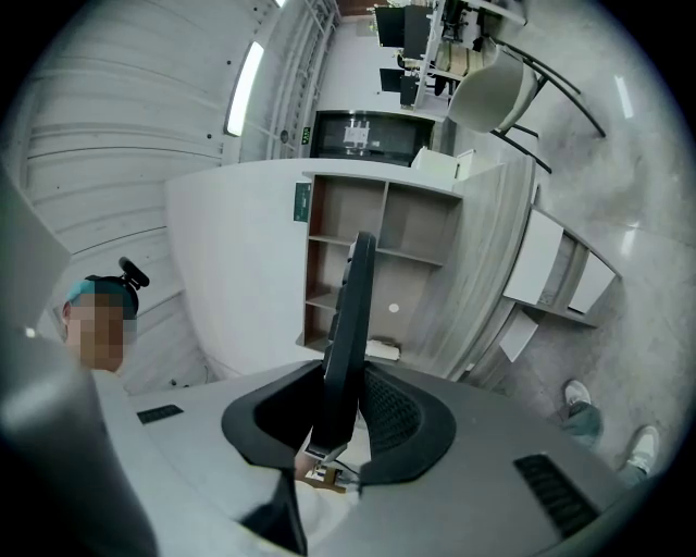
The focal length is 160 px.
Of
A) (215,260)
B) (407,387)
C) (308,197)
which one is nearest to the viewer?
(407,387)

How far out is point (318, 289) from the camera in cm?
82.0

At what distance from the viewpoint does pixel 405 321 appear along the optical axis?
2.551 ft

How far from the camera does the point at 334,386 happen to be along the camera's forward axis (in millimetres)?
94

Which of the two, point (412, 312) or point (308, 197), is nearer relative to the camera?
point (308, 197)

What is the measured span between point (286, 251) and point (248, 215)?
0.307 meters

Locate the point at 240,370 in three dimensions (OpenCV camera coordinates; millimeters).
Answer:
(-1021, 889, 1273)

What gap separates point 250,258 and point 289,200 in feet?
1.329

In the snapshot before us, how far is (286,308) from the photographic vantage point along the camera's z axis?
90.4cm

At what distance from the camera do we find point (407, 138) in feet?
6.775

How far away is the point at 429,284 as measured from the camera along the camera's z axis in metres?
0.685

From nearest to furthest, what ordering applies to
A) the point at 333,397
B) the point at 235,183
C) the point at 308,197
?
the point at 333,397 → the point at 308,197 → the point at 235,183

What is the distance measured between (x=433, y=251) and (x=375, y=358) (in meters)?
0.587

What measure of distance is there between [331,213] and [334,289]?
0.358 metres

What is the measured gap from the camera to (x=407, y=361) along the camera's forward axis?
27.88 inches

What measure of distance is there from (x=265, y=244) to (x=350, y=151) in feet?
8.026

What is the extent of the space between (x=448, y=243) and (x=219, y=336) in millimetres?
1778

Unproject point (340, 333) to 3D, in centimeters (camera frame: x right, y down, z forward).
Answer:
(-0.5, 3.8, 10.7)

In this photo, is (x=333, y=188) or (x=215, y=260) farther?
(x=215, y=260)

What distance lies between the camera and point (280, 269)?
2.739ft

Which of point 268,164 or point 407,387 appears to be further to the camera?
point 268,164

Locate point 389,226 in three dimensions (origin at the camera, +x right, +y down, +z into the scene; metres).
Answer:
(0.172, -0.208, 0.656)

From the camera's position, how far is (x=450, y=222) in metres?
0.579
